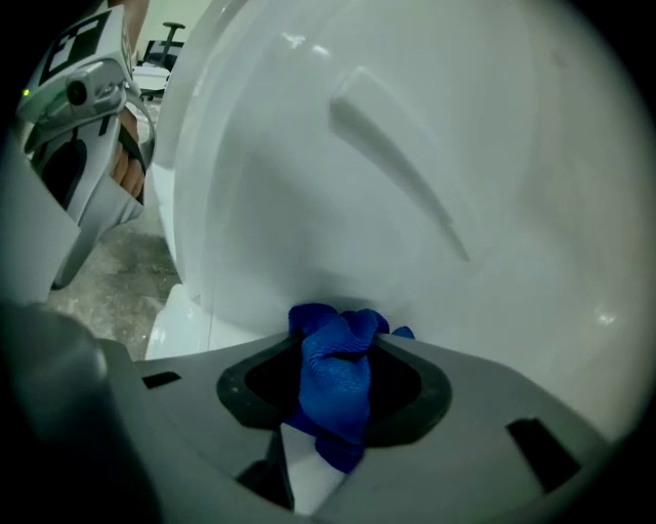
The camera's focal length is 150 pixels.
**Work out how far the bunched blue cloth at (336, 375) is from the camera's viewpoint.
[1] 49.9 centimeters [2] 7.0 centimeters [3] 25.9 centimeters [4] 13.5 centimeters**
2

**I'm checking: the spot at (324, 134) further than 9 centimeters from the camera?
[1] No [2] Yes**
1

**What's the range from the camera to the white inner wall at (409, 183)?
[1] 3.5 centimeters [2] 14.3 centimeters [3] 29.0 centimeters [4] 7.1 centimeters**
4

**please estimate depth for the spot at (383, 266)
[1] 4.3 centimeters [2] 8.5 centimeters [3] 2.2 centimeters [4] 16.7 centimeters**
2

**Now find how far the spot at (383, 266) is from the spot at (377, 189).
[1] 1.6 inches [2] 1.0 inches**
1

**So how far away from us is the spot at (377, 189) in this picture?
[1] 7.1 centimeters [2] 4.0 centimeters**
1

